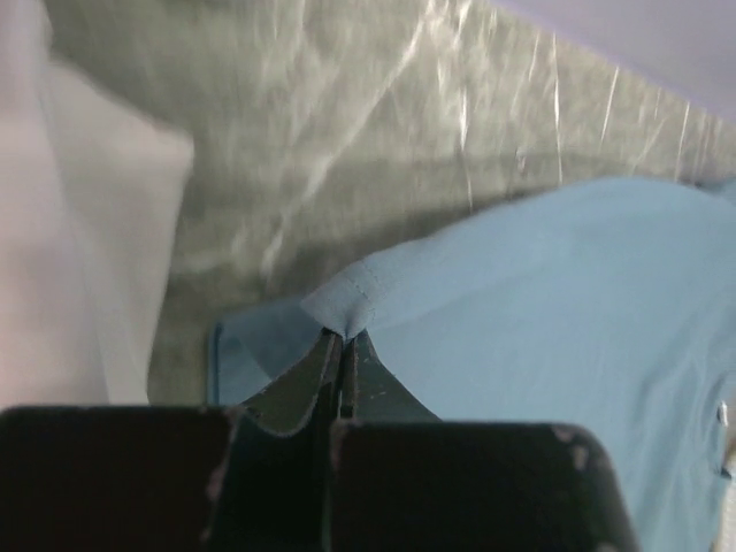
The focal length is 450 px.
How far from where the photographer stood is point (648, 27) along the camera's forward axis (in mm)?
308

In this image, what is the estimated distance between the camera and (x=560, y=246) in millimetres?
345

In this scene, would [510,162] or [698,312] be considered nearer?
[510,162]

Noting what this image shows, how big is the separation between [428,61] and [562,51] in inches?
5.37

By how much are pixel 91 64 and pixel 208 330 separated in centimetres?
10.6

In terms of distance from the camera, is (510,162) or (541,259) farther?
(541,259)

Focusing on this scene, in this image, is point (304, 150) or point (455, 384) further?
point (455, 384)

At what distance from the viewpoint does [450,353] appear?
0.916 feet

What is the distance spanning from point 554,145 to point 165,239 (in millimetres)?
277

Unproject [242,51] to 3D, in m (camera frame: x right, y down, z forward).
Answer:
(-0.052, -0.095, 0.187)

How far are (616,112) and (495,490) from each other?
422mm

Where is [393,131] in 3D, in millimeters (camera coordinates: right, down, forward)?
(14, -77, 236)

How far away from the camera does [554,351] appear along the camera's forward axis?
34.8 centimetres

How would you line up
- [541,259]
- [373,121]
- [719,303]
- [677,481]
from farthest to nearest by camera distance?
1. [719,303]
2. [677,481]
3. [541,259]
4. [373,121]

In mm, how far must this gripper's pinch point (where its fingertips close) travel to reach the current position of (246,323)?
64

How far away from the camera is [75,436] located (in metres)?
0.033

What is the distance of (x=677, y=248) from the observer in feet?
1.507

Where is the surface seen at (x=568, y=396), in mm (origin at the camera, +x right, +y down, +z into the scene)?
(165, 96, 365)

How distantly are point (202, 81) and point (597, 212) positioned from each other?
1.062 ft

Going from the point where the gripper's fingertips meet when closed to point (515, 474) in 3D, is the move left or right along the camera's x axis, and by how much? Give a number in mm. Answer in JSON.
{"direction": "right", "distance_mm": 16}

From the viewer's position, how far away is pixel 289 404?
0.081 m

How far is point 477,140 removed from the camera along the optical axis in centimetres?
27.3

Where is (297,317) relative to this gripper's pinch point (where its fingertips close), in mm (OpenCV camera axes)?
(-26, 0, 58)

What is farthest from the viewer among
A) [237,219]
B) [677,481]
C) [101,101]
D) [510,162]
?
[677,481]

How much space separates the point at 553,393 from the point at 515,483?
357 millimetres

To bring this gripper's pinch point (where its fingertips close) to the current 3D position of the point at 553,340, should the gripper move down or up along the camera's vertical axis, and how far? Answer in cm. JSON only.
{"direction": "down", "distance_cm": 3.0}

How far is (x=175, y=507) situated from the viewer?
3.0 centimetres
